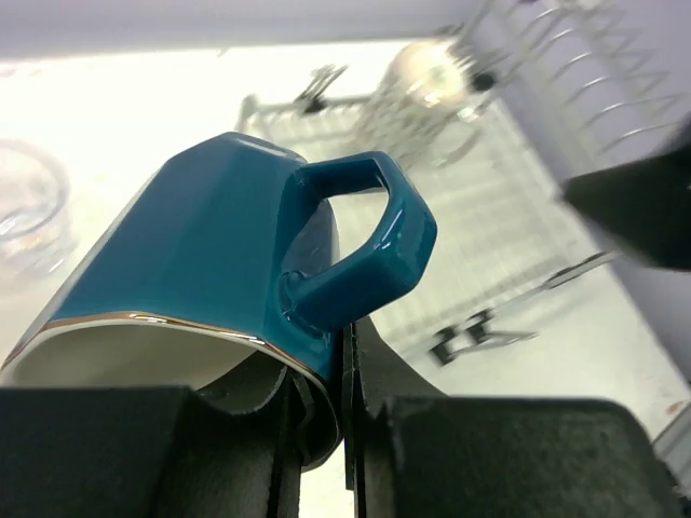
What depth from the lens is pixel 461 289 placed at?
1.734ft

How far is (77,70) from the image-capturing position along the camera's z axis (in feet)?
1.512

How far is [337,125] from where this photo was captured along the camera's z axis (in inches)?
22.32

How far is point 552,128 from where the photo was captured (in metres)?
0.724

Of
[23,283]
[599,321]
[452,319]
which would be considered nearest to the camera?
[23,283]

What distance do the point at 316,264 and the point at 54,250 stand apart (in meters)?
0.370

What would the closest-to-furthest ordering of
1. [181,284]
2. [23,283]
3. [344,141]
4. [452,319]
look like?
[181,284] < [23,283] < [452,319] < [344,141]

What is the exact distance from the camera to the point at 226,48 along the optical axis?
1.814 feet

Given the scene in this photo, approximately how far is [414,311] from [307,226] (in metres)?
0.380

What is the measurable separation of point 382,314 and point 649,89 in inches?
20.03

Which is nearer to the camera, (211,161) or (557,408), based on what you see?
(557,408)

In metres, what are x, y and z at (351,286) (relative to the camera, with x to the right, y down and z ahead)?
(0.000, 0.005, 0.091)

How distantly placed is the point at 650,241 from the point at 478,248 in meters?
0.340

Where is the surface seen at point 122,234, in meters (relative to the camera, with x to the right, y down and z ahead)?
(-0.057, -0.007, 0.104)

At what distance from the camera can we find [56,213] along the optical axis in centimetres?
39.4

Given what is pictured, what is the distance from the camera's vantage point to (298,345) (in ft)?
0.303

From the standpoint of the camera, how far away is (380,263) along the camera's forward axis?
8.6 cm

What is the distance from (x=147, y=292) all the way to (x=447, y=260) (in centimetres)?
48.2

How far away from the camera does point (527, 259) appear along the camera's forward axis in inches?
23.43

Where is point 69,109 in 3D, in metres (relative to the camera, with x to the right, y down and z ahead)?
(-0.298, -0.161, 0.439)

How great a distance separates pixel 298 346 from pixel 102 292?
4.4cm

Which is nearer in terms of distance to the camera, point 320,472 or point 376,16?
point 320,472
